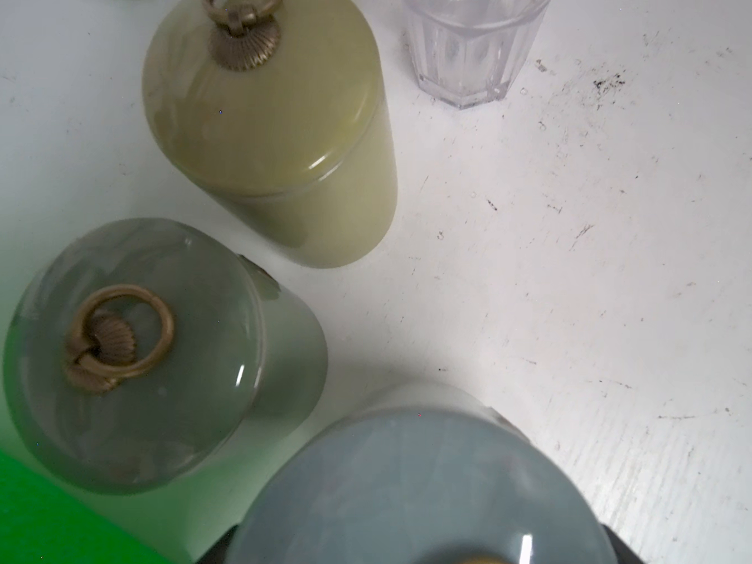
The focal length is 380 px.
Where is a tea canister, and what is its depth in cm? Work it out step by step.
Location: (383, 474)
Edges: (239, 526), (603, 526)
Size in pixels = 603 - 239 = 364 px
Actual size: about 7.0 cm
Depth = focal length * actual size / size in pixels = 380 * 7.0 / 364 = 7.3 cm
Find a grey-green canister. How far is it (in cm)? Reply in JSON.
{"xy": [139, 359], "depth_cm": 10.2}
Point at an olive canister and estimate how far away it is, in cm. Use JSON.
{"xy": [266, 134], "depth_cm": 11.4}
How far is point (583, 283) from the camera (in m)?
0.196
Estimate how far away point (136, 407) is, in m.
0.103
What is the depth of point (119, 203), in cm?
21.2
